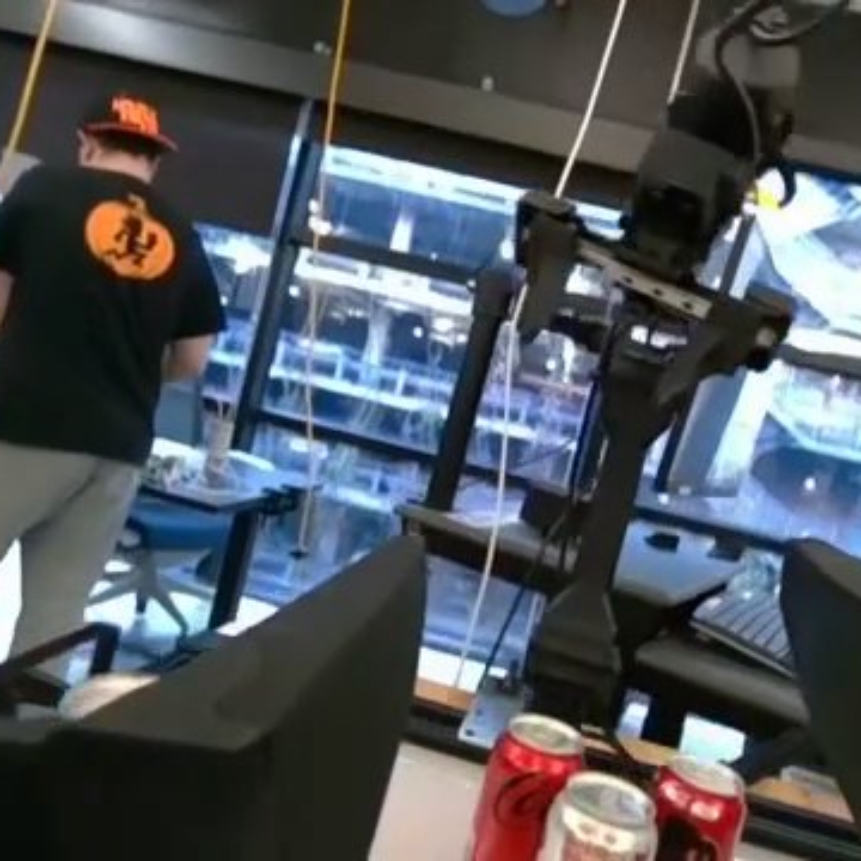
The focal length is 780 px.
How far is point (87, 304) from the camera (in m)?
1.53
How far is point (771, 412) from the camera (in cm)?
317.6
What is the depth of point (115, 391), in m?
1.59
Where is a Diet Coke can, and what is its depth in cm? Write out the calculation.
Position in the image: (608, 802)
Opposite edges: (548, 816), (654, 816)
Size in the image = 654 - 548 = 106 px
Real size ~ 6.2 cm
Depth = focal length * real size / size in the image = 780 * 6.2 / 106 = 45.6 cm
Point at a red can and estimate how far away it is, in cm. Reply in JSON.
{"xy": [539, 749], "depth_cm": 51.4}
